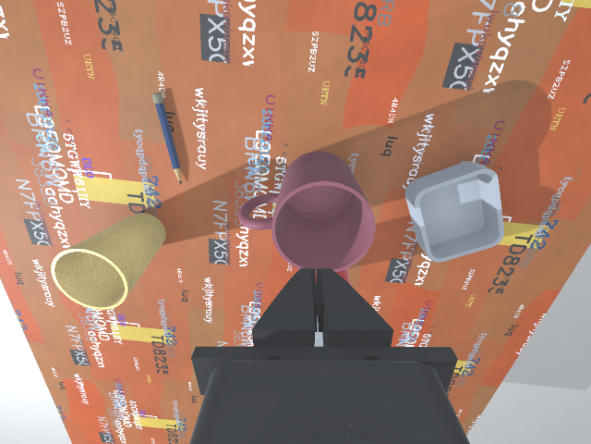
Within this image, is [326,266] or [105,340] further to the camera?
[105,340]

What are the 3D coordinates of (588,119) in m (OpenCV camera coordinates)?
(0.290, -0.101, 0.278)

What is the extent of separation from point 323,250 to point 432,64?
0.202 m

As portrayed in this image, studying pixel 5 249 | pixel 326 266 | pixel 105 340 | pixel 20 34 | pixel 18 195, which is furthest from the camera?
pixel 105 340

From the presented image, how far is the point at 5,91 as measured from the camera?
0.943ft

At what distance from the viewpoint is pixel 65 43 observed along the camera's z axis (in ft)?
0.875

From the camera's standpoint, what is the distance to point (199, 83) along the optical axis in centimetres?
27.7

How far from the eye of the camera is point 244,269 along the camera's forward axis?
0.371 meters

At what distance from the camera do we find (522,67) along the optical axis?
0.857 feet

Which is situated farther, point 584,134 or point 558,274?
point 558,274

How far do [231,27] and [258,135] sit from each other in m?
0.097

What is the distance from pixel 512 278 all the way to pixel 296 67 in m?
0.368

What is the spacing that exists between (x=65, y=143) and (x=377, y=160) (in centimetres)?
34.2

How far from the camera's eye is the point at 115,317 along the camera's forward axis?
41.8 centimetres

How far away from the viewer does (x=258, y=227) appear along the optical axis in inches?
9.36

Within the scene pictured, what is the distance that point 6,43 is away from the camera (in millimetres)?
269

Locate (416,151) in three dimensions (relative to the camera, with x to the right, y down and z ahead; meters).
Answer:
(0.128, -0.075, 0.297)
